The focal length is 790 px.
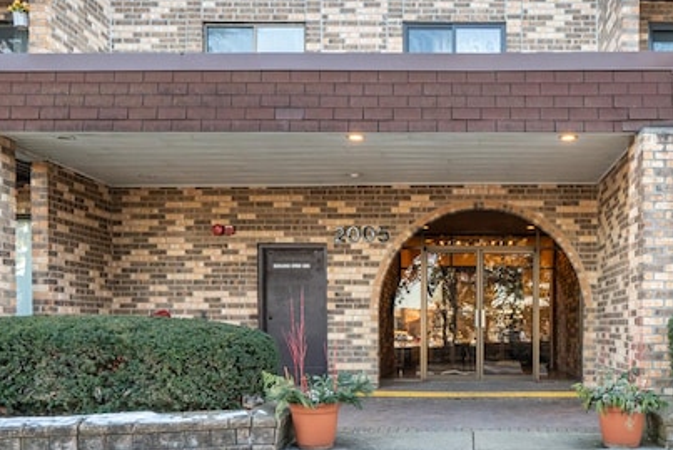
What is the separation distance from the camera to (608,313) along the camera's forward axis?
10.6 metres

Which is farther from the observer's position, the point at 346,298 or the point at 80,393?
the point at 346,298

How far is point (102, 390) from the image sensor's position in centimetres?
746

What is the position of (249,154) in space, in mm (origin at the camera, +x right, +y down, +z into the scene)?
(-1085, -872, 9852)

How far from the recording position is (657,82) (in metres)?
8.62

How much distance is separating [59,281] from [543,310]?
776 cm

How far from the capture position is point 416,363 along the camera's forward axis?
1330 cm

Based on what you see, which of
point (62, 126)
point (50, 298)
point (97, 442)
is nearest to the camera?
point (97, 442)

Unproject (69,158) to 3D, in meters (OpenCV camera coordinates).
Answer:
(-3.38, -0.84, 9.94)

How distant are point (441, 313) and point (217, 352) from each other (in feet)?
21.6

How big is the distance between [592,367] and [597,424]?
288cm

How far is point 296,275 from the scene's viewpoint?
39.7 feet

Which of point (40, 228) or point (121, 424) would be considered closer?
point (121, 424)

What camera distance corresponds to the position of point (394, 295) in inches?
526

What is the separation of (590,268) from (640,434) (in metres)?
4.57

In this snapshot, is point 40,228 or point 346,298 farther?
point 346,298

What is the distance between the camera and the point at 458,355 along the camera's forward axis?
43.9 ft

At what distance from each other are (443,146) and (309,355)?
4.25 m

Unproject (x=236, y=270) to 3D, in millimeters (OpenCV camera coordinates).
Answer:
(-1536, 694, 12010)

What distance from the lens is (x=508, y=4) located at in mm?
12290

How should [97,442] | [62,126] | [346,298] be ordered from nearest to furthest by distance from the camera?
[97,442] < [62,126] < [346,298]

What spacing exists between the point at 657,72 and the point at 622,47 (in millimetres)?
2326

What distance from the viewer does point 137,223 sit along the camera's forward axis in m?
12.0
